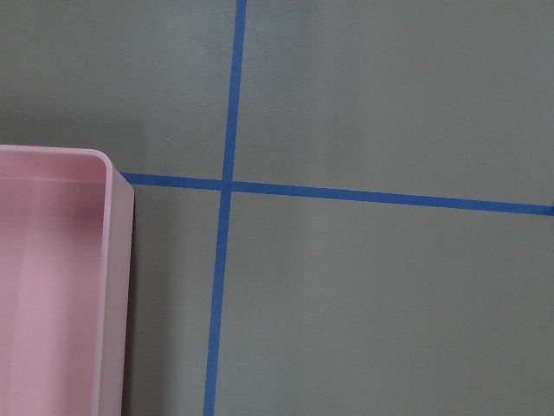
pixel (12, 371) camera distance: 35.7 cm
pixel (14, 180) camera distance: 37.0 cm
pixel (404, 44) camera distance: 41.8 cm
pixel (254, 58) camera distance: 40.2 cm
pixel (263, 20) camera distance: 40.6 cm
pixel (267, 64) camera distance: 40.3 cm
